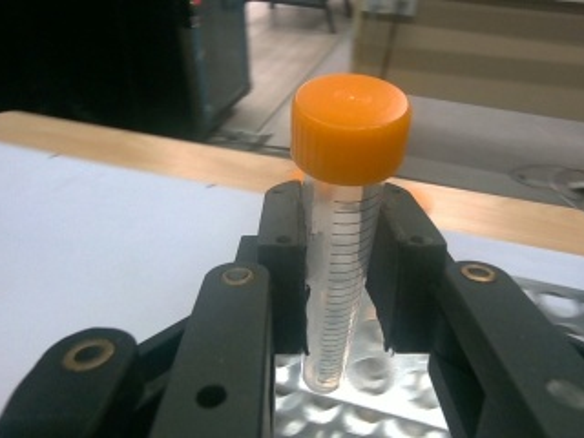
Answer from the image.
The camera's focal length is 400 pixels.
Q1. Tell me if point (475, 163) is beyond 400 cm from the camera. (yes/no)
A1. No

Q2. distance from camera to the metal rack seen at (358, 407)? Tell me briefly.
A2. 17.3 cm from the camera.

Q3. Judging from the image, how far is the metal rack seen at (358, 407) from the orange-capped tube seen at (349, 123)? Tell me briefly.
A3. Around 15.0 cm, point to point.

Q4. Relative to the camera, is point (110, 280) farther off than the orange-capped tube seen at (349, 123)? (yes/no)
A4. Yes

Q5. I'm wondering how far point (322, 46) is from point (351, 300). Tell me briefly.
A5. They're about 310.0 cm apart.

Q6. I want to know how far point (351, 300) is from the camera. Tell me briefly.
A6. I'd estimate 9.7 cm.

